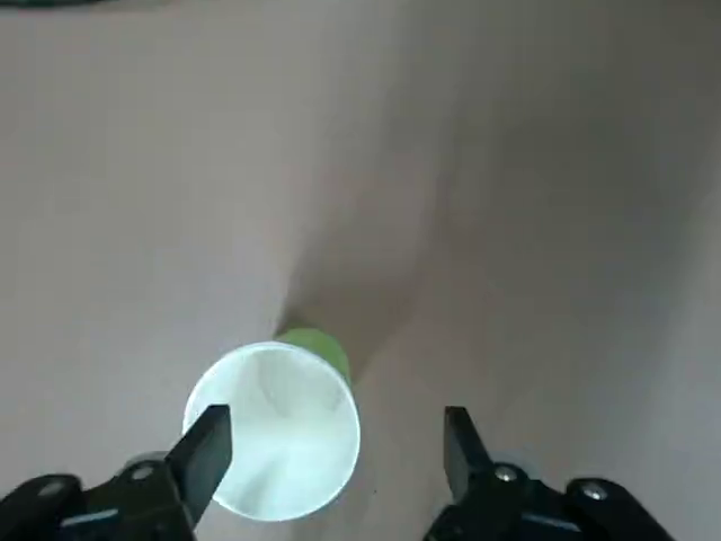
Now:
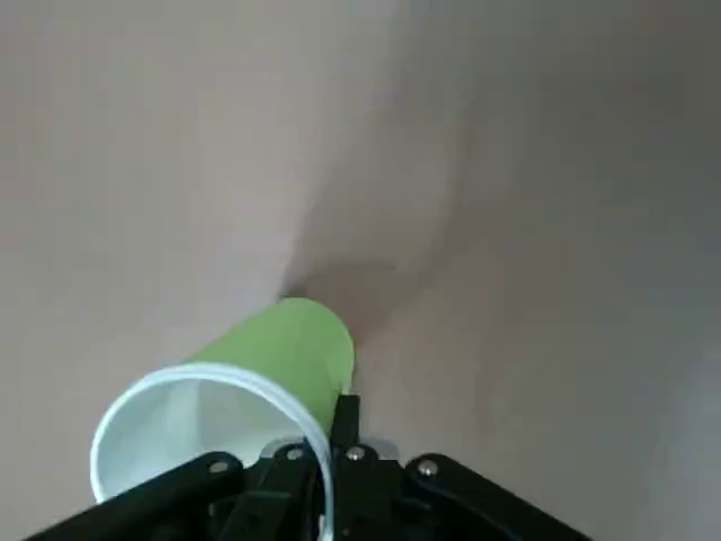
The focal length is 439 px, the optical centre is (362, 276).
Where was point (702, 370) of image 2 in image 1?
[611, 379]
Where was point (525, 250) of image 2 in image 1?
[466, 276]
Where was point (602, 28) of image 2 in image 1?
[526, 97]
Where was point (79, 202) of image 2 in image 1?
[69, 224]
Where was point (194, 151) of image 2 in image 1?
[179, 183]
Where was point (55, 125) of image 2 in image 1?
[51, 155]
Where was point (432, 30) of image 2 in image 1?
[389, 90]
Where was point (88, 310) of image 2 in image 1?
[72, 323]
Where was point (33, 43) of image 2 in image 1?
[35, 82]
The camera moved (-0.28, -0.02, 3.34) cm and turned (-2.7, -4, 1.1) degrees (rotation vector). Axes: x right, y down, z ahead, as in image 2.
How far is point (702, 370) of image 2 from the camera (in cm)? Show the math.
In image 1: (611, 379)
Lens distortion: small
Without the rotation = (611, 379) rotated by (2.7, 4, -1.1) degrees = (652, 356)
Disparity in x = 652 - 702 = -50 px
Pixels from centre = 652 - 362 = 290 px
Depth = (focal length * move right - pixels from centre * move ahead) / disparity = (439 * (-0.28) - 290 * 3.34) / (-50) = (-122.92 - 968.6) / (-50) = -1091.52 / (-50) = 21.8 cm
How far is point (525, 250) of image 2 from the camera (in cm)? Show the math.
In image 1: (466, 276)
Lens distortion: small
Without the rotation = (466, 276) rotated by (2.7, 4, -1.1) degrees = (499, 253)
Disparity in x = 499 - 525 = -26 px
Pixels from centre = 499 - 362 = 137 px
Depth = (focal length * move right - pixels from centre * move ahead) / disparity = (439 * (-0.28) - 137 * 3.34) / (-26) = (-122.92 - 457.58) / (-26) = -580.5 / (-26) = 22.3 cm
